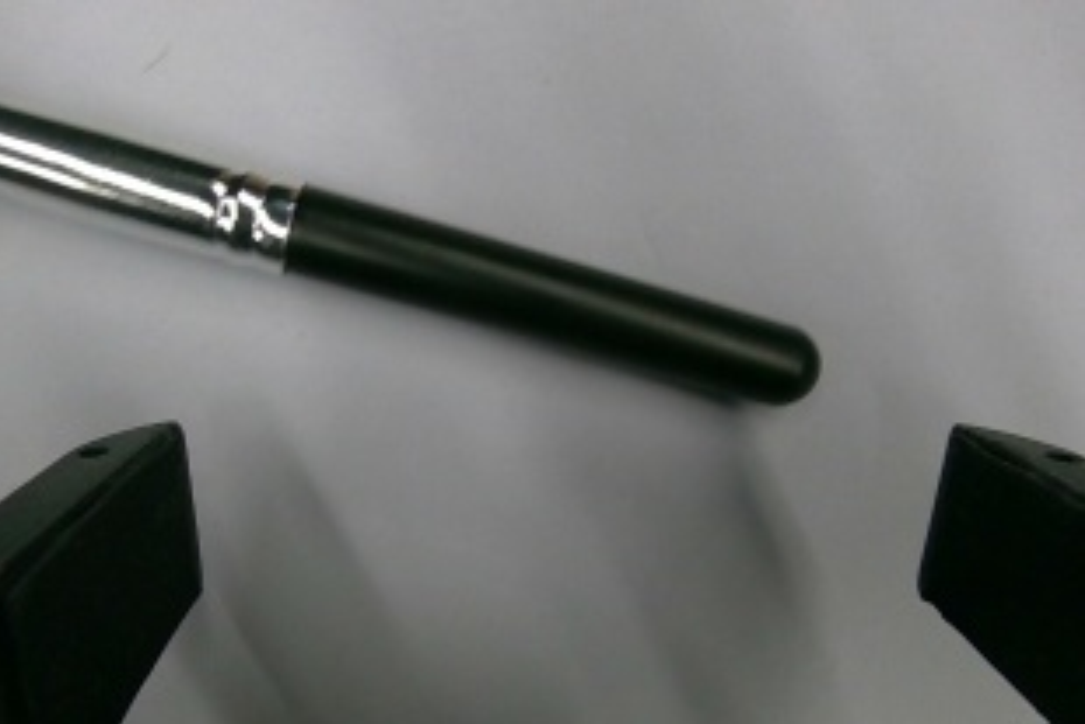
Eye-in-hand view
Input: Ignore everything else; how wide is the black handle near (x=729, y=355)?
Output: It measures about 1.0 cm.
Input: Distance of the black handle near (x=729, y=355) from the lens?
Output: I'd say 10.1 cm.
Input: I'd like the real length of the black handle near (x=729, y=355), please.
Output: 7.1 cm or so.
